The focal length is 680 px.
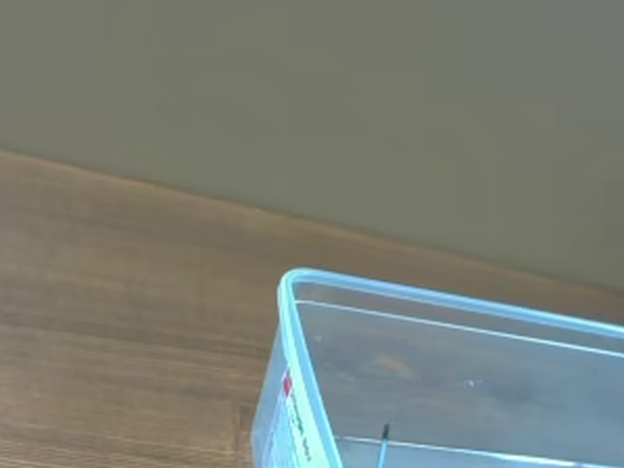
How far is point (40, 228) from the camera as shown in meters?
0.48

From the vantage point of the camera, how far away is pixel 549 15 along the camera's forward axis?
592mm

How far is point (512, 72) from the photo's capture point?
61.0cm

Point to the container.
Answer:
(320, 443)

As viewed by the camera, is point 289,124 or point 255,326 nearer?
point 255,326

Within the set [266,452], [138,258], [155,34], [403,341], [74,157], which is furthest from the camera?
[74,157]

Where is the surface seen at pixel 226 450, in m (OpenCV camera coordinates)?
(-0.044, 0.112, 0.341)

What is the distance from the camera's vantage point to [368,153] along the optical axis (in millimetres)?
629

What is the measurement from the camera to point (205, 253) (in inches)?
20.62

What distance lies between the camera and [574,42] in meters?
0.61

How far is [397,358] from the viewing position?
0.35 meters

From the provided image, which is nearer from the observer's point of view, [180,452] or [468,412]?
[180,452]

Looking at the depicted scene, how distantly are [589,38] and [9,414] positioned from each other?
54.4cm

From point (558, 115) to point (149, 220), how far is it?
378 millimetres

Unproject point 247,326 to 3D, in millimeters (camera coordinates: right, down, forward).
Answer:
(-44, 63, 451)

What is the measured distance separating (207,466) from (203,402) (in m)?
0.05

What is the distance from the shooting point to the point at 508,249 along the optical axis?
693mm

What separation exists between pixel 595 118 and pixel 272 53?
11.93 inches
